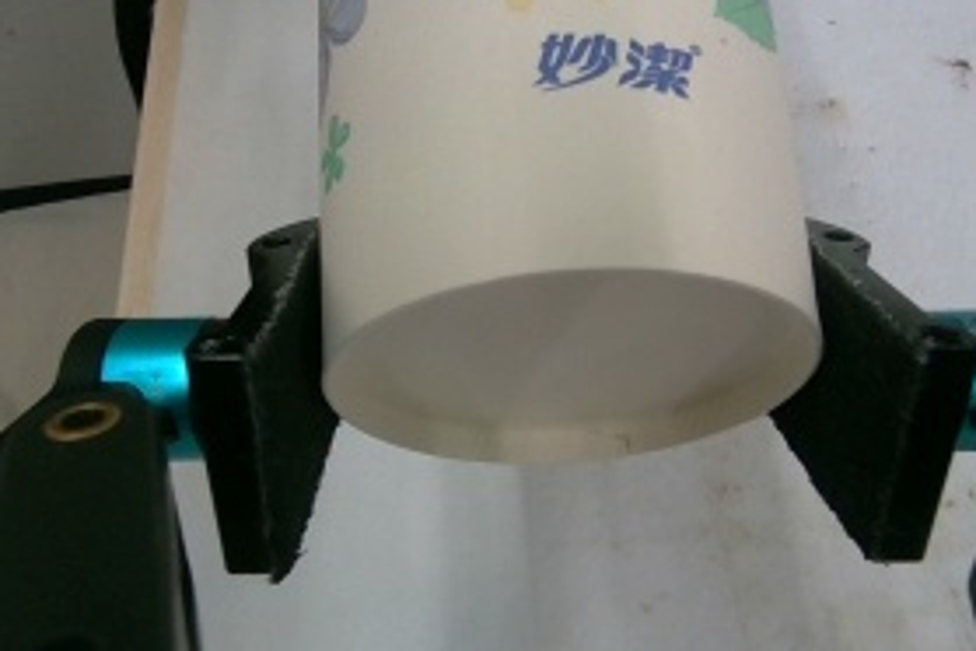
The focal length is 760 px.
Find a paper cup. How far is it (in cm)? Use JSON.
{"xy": [564, 246], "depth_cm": 6.9}
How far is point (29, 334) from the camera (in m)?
0.350
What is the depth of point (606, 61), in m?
0.071
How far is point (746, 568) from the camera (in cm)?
17.8
